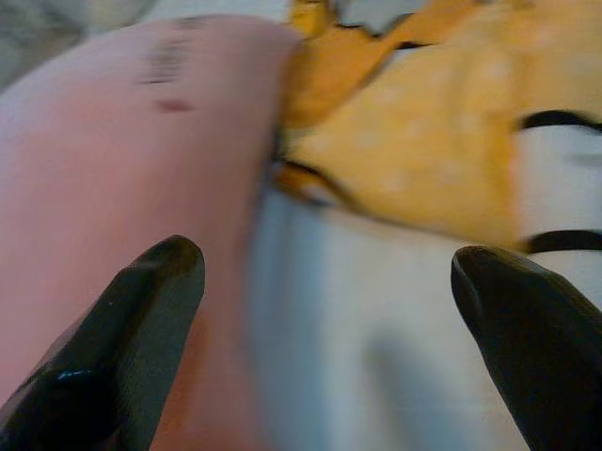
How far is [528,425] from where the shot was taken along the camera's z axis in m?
0.073

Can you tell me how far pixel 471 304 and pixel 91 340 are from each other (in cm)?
8.2

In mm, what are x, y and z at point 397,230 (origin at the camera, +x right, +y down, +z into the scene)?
(48, 4, 193)

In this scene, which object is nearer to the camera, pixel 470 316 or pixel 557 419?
pixel 557 419

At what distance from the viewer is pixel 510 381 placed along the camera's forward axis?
79mm

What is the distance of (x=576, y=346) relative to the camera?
0.062m

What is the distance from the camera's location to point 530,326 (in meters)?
0.071

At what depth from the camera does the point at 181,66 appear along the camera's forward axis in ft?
0.821

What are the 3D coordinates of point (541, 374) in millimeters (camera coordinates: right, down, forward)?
(43, 27, 69)

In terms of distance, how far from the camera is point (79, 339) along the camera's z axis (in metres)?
0.062

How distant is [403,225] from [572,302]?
12.5 centimetres

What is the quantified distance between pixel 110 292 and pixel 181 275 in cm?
1.6

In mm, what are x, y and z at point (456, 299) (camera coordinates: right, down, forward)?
(41, 20, 101)

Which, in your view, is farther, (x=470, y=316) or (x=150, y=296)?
(x=470, y=316)

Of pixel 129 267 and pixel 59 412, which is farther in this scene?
pixel 129 267

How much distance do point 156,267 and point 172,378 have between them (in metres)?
0.025

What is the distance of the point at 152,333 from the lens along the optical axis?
7.1 centimetres

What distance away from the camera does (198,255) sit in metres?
0.102

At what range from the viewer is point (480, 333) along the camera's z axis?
3.55 inches

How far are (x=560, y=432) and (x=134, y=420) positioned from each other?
7.3cm

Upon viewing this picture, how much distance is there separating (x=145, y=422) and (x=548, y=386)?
73mm
